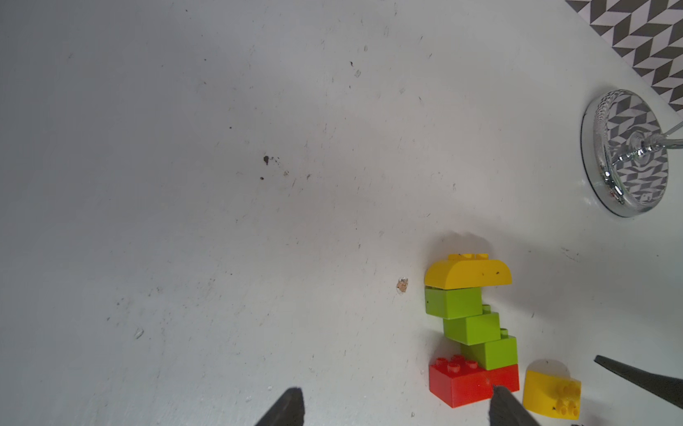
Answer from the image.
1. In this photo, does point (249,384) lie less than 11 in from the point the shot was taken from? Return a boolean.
true
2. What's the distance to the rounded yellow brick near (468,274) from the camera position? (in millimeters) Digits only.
198
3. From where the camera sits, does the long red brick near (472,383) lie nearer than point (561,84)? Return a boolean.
true
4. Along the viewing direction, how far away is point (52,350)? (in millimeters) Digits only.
163
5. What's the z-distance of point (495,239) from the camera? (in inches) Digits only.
9.8
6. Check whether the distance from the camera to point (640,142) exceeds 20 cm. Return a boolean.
true
